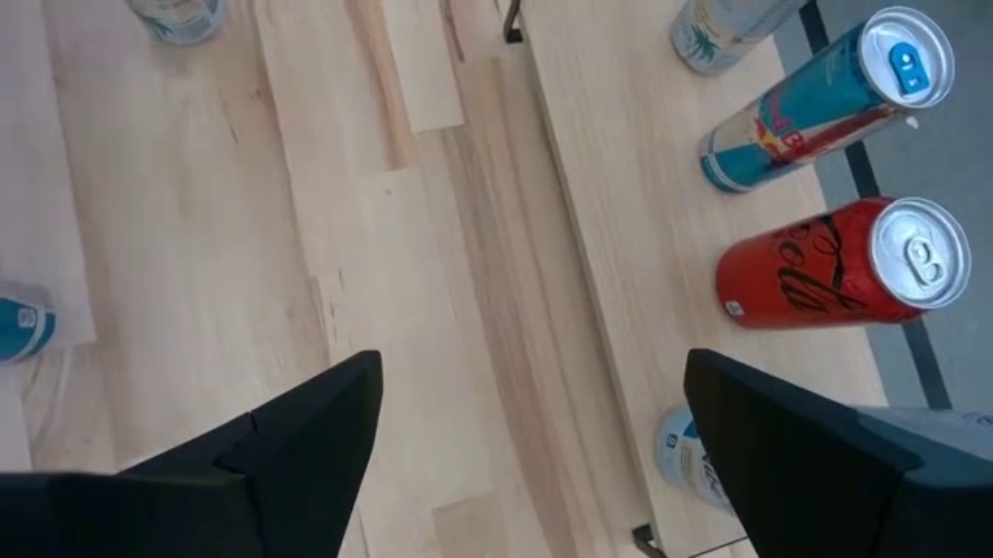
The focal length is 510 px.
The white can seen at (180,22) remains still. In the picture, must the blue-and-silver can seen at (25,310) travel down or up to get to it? Up
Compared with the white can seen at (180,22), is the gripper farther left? No
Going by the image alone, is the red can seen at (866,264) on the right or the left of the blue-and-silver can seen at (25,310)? Right
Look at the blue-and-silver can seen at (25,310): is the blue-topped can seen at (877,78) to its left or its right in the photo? Right
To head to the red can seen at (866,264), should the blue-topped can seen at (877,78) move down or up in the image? Down
